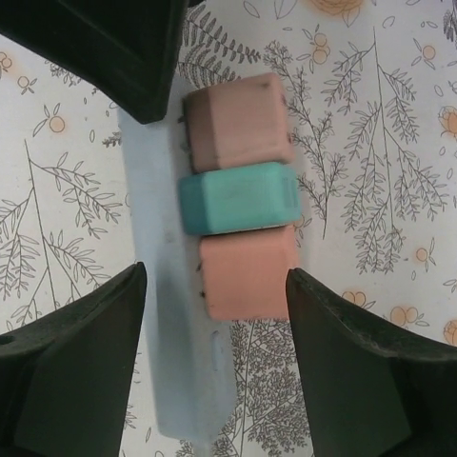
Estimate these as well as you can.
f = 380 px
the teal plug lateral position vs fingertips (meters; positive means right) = 0.015
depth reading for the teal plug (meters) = 0.156
